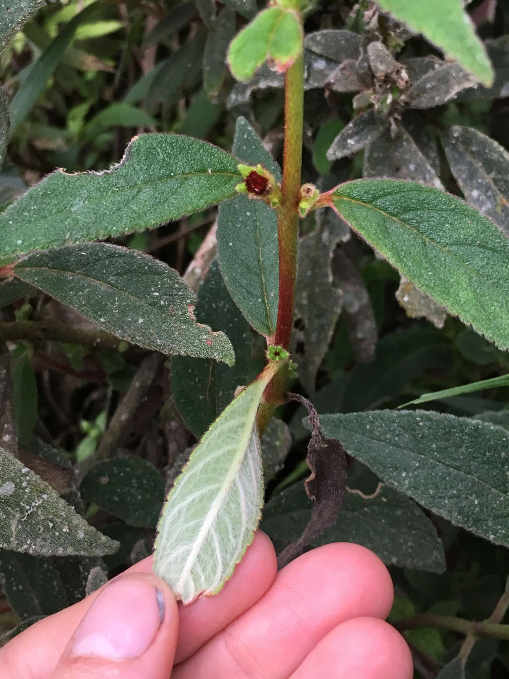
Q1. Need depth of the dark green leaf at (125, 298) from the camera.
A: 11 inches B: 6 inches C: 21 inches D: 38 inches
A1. B

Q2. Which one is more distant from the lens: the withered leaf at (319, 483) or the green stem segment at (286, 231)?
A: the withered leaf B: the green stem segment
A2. A

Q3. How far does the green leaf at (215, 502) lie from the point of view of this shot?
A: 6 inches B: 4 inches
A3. A

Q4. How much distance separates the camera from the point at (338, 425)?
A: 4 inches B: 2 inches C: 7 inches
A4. C

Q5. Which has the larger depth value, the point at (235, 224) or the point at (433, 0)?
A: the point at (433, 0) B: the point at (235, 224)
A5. B

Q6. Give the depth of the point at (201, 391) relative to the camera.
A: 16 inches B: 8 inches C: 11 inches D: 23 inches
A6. B

